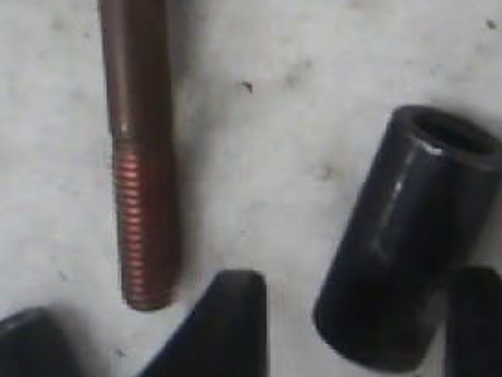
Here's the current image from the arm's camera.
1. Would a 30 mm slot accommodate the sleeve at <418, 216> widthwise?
Yes
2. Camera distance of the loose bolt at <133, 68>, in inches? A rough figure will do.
5
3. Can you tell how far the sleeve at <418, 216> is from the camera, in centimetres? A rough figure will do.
12
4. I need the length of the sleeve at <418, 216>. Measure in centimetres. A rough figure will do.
4
